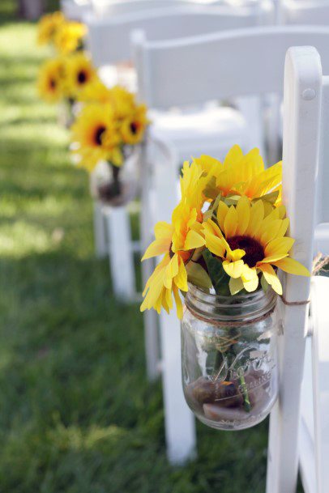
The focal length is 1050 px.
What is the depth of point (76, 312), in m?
2.277
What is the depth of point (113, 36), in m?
1.873
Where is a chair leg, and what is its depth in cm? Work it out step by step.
Location: (147, 271)
Edges: (144, 146), (152, 380)
Size in pixels = √((152 − 144)² + (380 − 146)²) = 234 px
Real size ≈ 42.8 cm
Distance = focal length × real size ÷ size in pixels = 1050 × 42.8 ÷ 234 = 192.1 cm
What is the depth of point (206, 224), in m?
1.076
